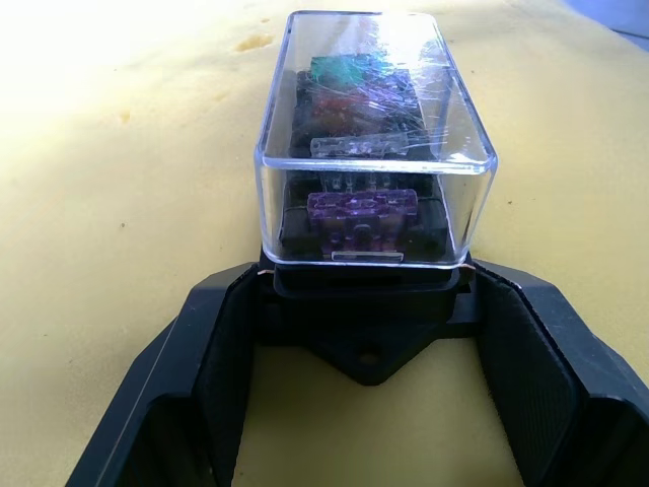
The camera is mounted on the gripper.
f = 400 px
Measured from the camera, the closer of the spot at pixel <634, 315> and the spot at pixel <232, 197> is the spot at pixel <634, 315>.
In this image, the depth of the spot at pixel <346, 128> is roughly 3.2 inches.
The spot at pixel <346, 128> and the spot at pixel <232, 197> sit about 2.4 inches from each other.
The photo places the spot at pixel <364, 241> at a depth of 3.0 inches.
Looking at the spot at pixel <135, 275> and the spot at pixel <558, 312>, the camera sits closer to the spot at pixel <558, 312>.
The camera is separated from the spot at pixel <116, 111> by 7.0 inches.
